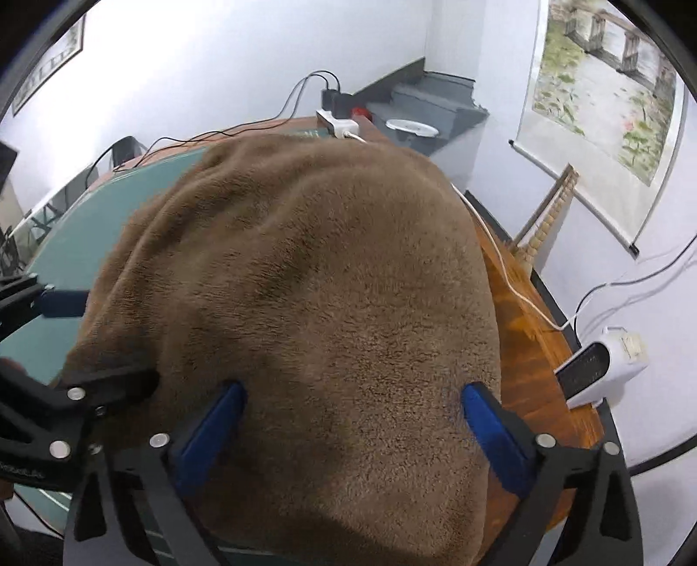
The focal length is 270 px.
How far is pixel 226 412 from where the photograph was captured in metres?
0.080

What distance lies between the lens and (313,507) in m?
0.075

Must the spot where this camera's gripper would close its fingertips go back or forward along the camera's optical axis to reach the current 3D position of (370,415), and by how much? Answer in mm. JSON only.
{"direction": "back", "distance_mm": 42}

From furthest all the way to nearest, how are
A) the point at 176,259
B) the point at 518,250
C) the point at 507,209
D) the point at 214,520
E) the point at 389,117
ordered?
the point at 389,117
the point at 507,209
the point at 518,250
the point at 176,259
the point at 214,520

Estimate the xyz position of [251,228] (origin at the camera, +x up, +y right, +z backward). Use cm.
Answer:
(3.7, -4.7, -11.6)

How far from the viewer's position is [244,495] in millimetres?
77

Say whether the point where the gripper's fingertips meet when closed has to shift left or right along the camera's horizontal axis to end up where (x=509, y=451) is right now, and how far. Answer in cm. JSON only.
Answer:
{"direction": "right", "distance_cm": 4.7}

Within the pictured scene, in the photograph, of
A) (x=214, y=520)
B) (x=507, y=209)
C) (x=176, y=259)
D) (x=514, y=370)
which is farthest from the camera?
(x=507, y=209)

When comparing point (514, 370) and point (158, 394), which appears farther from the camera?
point (514, 370)

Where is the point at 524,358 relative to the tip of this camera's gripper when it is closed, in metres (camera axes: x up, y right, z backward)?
(-0.008, 0.146, -0.064)

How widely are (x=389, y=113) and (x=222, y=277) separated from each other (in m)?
1.938

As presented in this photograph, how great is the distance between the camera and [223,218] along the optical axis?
0.121 metres

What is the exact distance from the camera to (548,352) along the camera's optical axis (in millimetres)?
526

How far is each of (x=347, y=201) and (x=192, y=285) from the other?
0.080m

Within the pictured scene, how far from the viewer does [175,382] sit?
0.297 feet

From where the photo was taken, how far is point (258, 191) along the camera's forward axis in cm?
12.8

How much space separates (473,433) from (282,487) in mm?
74

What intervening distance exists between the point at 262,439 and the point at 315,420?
0.85 inches

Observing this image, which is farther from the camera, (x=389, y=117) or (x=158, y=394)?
(x=389, y=117)

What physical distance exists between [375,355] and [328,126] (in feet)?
2.141

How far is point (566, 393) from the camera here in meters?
0.392

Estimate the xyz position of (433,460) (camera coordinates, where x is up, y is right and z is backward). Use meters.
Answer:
(-0.055, 0.029, -0.082)

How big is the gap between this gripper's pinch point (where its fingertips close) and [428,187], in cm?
11.1

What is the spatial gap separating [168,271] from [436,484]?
5.83 inches

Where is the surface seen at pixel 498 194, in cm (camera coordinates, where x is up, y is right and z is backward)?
(59.8, 77.7, -118.5)

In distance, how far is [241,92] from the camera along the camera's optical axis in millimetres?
1365
